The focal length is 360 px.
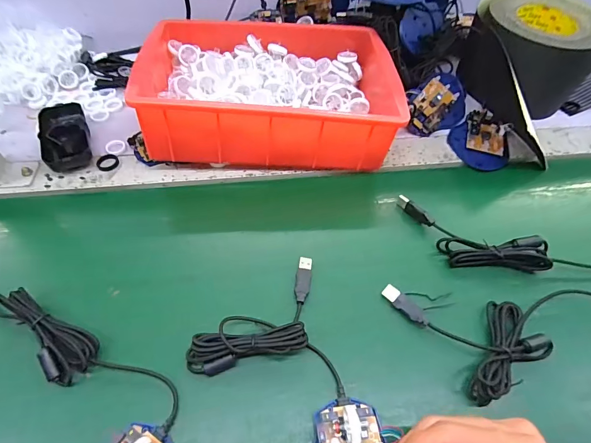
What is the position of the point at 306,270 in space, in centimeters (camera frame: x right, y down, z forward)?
(1.1, 4.8, 35.5)

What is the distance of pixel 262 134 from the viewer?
1.258 feet

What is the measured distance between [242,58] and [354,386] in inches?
16.08

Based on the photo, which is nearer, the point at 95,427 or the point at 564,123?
the point at 95,427

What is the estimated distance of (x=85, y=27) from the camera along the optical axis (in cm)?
56.1

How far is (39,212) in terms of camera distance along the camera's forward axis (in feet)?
1.280

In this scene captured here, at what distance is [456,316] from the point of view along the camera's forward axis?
0.345 meters

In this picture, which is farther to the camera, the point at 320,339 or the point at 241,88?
the point at 241,88

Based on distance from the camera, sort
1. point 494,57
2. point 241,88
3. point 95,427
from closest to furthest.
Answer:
point 95,427 → point 241,88 → point 494,57

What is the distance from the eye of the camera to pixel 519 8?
0.512 m

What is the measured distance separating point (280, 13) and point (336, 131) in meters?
0.275

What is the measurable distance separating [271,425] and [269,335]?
0.220 feet

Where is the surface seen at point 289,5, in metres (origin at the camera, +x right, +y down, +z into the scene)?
(-0.010, -0.326, 0.540)

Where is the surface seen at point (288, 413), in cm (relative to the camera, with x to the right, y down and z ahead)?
(-0.6, 15.4, 28.9)

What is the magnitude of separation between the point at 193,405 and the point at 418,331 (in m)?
0.205

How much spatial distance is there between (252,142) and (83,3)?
0.435m

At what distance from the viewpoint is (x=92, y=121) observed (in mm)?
469

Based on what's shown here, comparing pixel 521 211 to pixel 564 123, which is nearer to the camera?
pixel 521 211

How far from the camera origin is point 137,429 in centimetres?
26.8

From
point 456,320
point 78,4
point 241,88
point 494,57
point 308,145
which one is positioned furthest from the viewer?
point 78,4

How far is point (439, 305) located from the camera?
342 millimetres

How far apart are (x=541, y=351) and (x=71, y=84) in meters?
0.651

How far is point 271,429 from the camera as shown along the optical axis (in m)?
0.282
